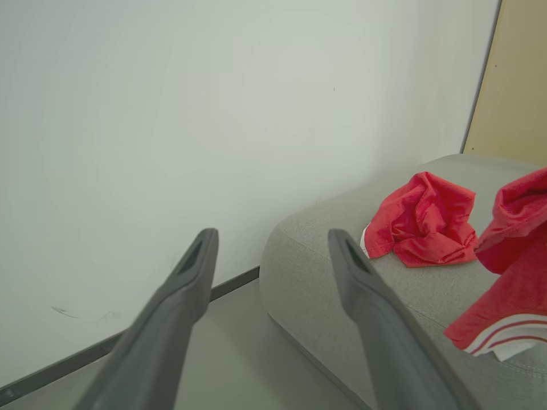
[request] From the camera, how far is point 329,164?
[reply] ~41.2 inches
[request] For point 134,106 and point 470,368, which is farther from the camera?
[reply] point 134,106
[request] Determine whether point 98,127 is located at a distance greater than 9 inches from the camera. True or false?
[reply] true
